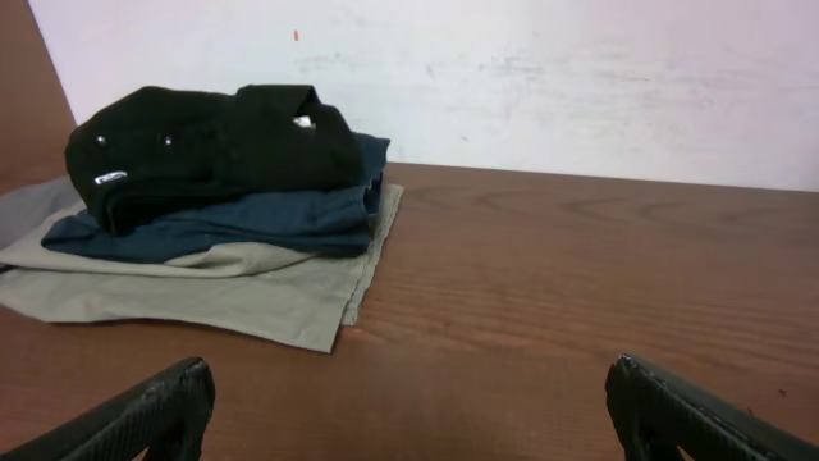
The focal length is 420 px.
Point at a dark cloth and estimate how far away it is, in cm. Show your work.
Location: (174, 151)
Opposite edges: (69, 173), (342, 117)
Apparent span = √((342 − 69)² + (173 − 117)²) = 279 px
True span ≈ 24.0 cm
Depth = focal length × true span ÷ apparent span = 420 × 24.0 ÷ 279 = 36.1 cm
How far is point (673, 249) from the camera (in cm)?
45.3
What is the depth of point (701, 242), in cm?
46.6
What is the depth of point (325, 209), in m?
0.344
